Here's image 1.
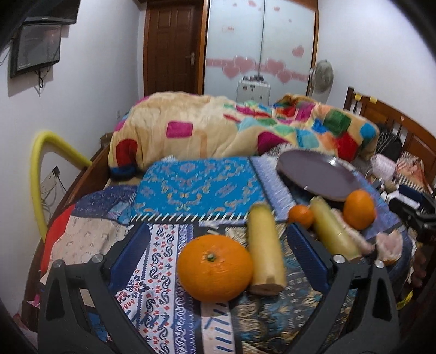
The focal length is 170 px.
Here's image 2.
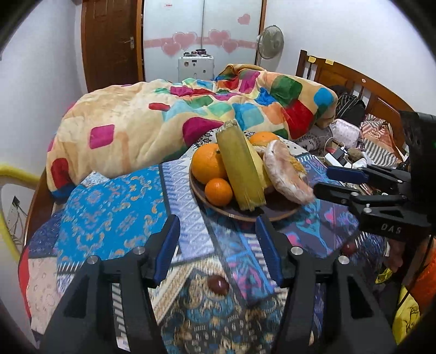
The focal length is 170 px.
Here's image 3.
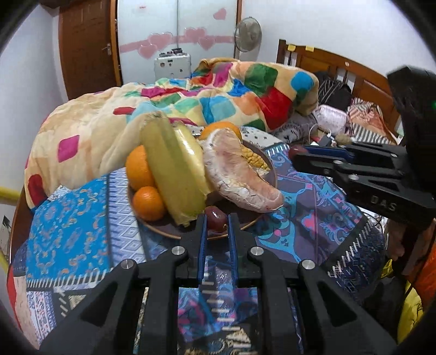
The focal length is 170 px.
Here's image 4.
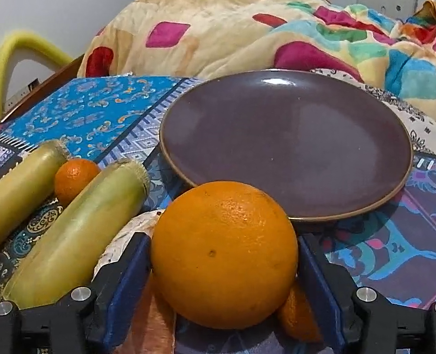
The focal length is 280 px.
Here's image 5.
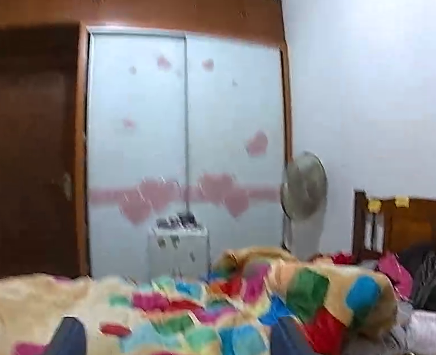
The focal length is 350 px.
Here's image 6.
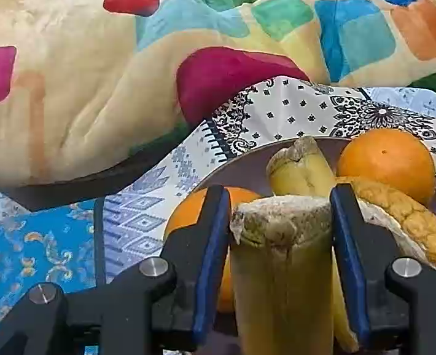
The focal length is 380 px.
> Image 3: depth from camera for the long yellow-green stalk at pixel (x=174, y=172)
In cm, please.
14.5
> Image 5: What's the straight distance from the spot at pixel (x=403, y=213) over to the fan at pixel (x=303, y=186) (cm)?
68.0
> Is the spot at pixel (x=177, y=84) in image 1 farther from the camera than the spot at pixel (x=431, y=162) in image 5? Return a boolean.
True
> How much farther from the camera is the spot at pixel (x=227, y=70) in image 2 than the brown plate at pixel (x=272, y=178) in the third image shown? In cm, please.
79.9
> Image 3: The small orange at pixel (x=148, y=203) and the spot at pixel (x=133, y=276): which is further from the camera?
small orange at pixel (x=148, y=203)
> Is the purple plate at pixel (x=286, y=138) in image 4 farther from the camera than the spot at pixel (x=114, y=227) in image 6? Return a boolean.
False
